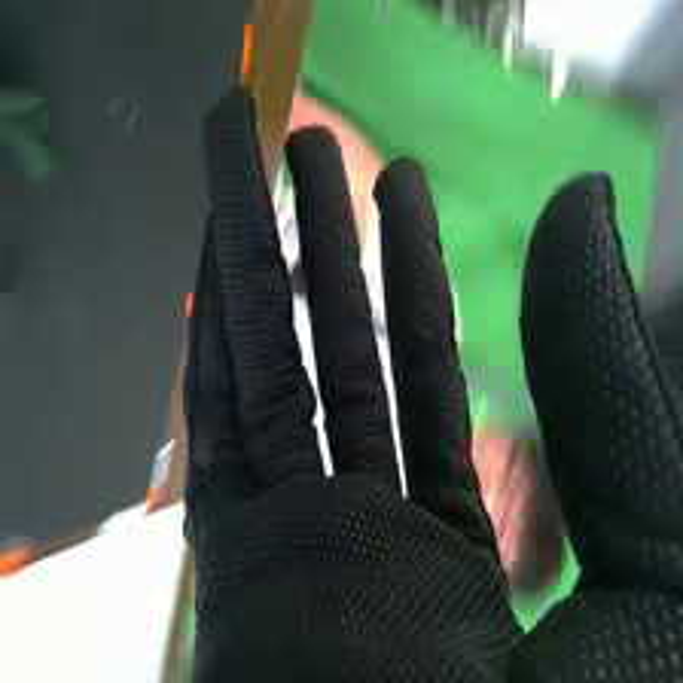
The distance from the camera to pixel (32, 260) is 176 millimeters.
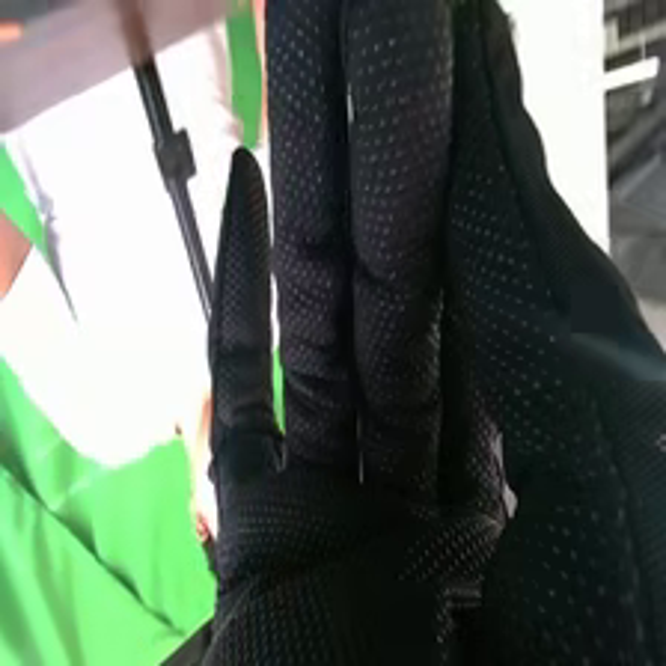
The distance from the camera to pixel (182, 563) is 1235 millimeters.
